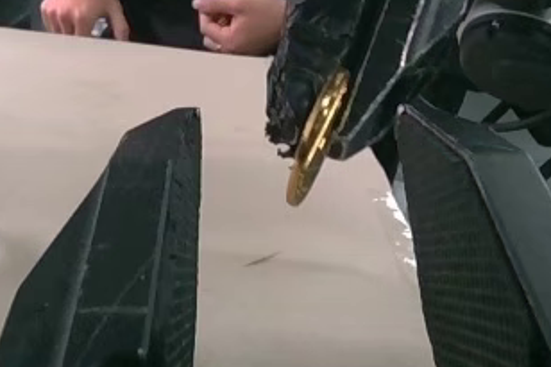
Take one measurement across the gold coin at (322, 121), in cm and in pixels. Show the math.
Actual size ≈ 2.4 cm
Edge pixels: (291, 205), (342, 71)
Size in pixels = sqrt((342 - 291)^2 + (205 - 71)^2) = 143 px
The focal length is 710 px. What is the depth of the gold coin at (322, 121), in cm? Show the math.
Distance from the camera = focal length * actual size / size in pixels = 710 * 2.4 / 143 = 11.9 cm
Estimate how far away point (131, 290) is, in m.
0.06
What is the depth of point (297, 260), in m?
0.41
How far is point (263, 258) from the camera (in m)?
0.40
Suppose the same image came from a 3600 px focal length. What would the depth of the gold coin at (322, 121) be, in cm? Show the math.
Distance from the camera = focal length * actual size / size in pixels = 3600 * 2.4 / 143 = 60.4 cm
